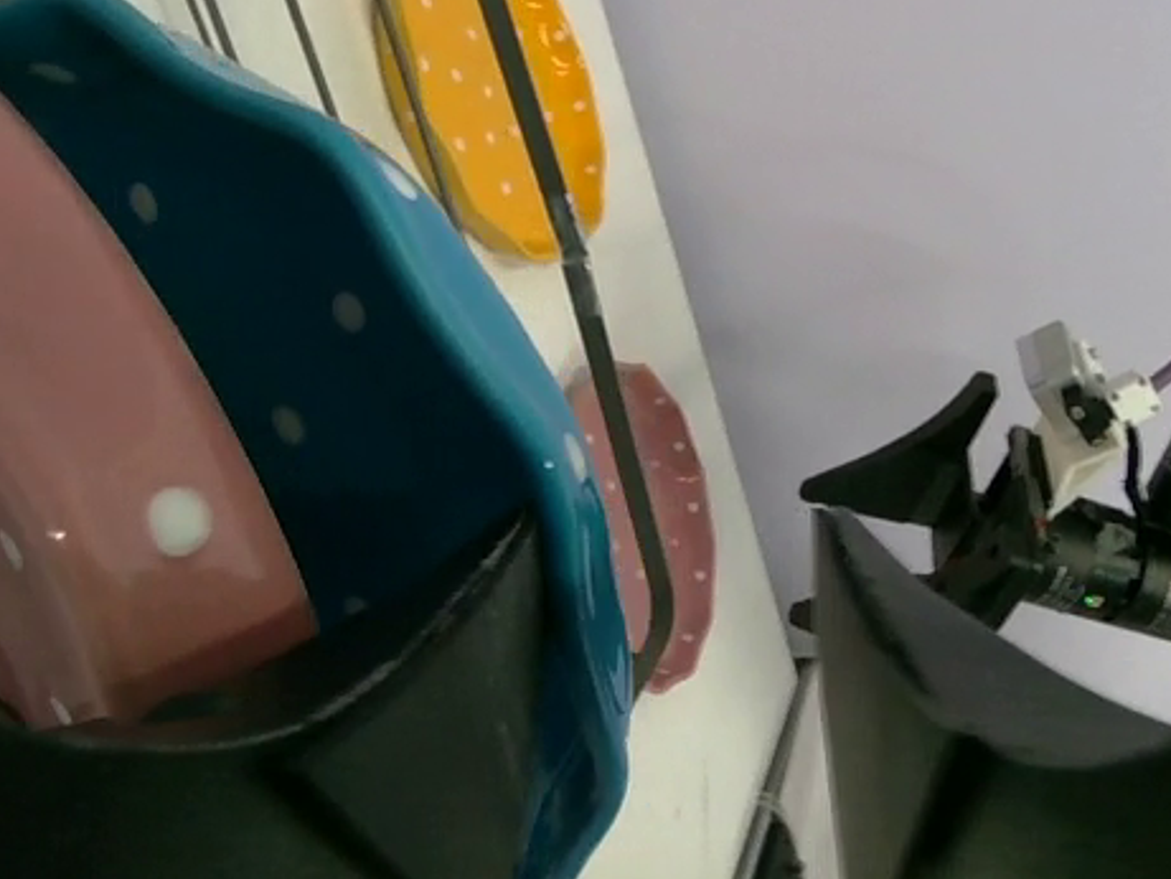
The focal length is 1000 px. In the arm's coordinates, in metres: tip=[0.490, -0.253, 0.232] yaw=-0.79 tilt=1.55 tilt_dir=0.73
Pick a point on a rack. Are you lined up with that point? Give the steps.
Rack: at (524, 120)
Where the gripper would land if lowered straight down: left of the image
Offset right in the image ≈ 0.047 m
Offset up in the image ≈ 0.197 m
Image right, in the arm's axes = (cos(yaw), sin(yaw)) = (cos(-0.79), sin(-0.79)) = (0.704, -0.710)
Image up, in the arm's axes = (-sin(yaw), cos(yaw)) = (0.710, 0.704)
Move = offset right × image right + offset up × image up = 0.047 × (0.704, -0.710) + 0.197 × (0.710, 0.704) = (0.173, 0.105) m
Target = tip + move = (0.490, -0.253) + (0.173, 0.105) = (0.663, -0.148) m
Length of the move = √(0.173² + 0.105²) = 0.202 m
Lined up (within 0.02 m)? 0.202 ≥ 0.02, so no
